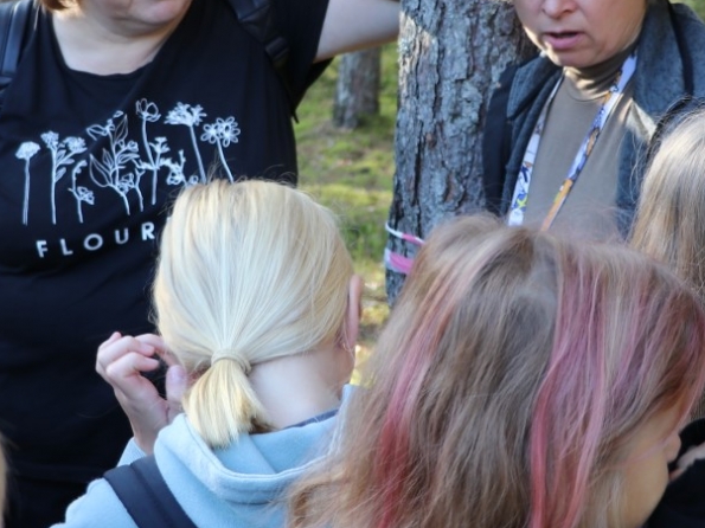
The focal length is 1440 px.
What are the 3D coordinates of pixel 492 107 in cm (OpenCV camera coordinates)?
(28, -32, 292)

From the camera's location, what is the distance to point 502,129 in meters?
2.89

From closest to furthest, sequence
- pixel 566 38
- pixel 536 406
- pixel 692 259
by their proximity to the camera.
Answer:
pixel 536 406 → pixel 692 259 → pixel 566 38

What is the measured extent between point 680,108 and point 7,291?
1.40m

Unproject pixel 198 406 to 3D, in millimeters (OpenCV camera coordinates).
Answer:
(-201, 185, 1900)

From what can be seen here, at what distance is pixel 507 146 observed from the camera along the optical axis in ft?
9.48

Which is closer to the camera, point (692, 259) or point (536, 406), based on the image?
point (536, 406)

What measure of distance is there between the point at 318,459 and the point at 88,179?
4.21 ft

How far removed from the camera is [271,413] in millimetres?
1944

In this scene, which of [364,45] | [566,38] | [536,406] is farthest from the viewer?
[364,45]

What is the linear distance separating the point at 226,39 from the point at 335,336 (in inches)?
45.7

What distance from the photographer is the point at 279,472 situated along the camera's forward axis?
6.10ft

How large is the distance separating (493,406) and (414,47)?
1690 millimetres

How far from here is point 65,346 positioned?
296cm

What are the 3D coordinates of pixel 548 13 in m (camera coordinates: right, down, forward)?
(0.35, -0.45, 2.58)

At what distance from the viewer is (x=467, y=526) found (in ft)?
5.01

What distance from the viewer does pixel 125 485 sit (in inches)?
76.5

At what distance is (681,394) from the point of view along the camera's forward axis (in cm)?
159

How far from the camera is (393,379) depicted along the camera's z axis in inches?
62.4

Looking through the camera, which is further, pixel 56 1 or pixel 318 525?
pixel 56 1

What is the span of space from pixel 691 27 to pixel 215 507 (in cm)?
136

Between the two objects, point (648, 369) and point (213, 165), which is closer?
point (648, 369)

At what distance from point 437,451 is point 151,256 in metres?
1.48
